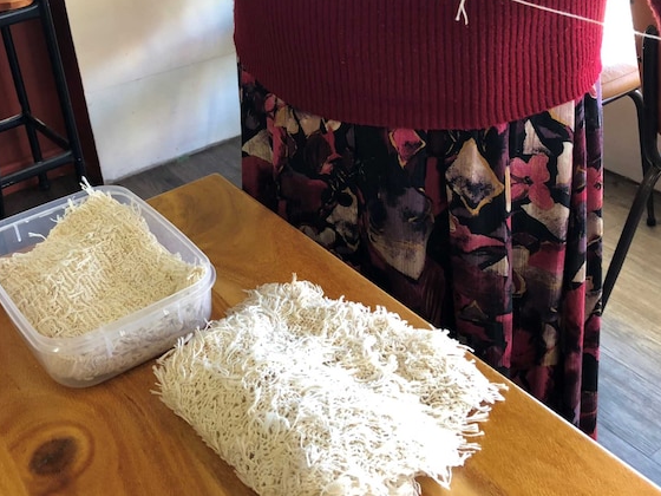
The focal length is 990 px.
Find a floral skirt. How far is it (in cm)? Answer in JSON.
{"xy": [457, 226], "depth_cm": 98.9}
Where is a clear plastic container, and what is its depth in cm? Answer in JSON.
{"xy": [119, 332], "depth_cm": 85.3}
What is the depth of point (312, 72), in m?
0.978
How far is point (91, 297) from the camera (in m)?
0.893
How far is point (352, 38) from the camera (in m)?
0.942
